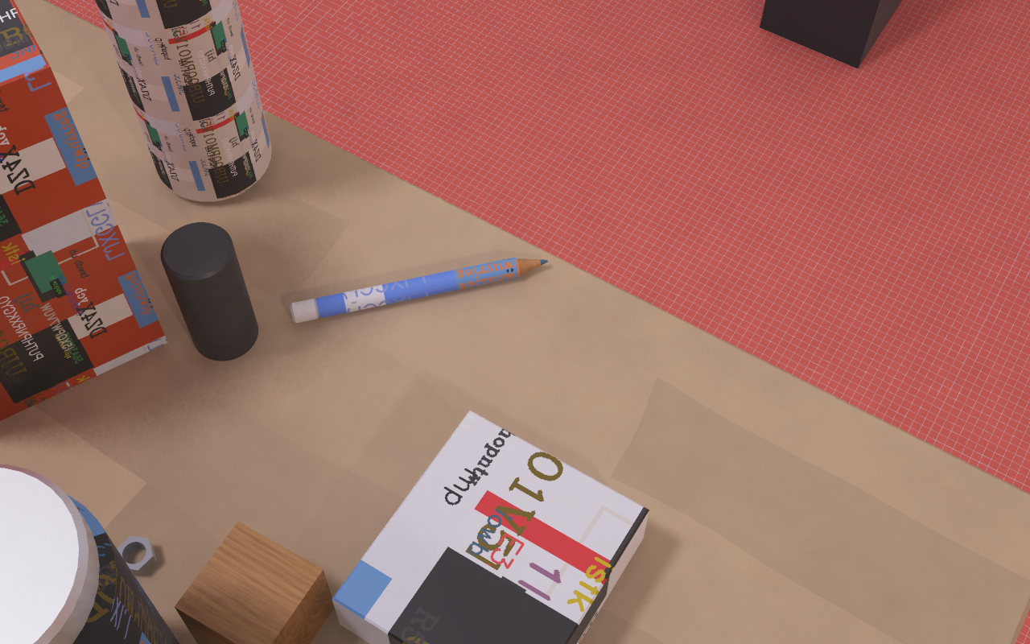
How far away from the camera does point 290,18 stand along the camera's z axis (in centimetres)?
185.0

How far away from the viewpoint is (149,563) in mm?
478

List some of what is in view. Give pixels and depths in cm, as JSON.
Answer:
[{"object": "block", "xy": [256, 594], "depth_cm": 43.9}, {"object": "cylinder", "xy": [210, 290], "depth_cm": 48.8}]

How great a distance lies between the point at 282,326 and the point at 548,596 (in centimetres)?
17.3

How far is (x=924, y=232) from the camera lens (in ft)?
5.394

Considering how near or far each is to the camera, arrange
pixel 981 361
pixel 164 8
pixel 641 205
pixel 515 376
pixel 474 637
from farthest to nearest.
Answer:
pixel 641 205 > pixel 981 361 > pixel 515 376 > pixel 164 8 > pixel 474 637

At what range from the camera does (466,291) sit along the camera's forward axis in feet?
1.810

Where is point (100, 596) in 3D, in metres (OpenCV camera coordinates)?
(-0.115, 0.076, 0.351)

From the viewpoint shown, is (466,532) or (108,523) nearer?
(466,532)

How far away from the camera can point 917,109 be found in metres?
1.759

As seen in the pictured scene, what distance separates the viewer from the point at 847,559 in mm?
485

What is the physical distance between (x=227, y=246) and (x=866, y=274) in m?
1.250

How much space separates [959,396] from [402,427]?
3.777ft

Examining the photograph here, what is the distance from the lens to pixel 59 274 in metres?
0.470

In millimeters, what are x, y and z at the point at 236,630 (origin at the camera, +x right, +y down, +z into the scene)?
(-94, 105, 432)

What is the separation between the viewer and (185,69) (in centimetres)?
50.4

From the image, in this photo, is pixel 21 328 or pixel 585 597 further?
pixel 21 328

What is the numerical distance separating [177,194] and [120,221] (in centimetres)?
2.8
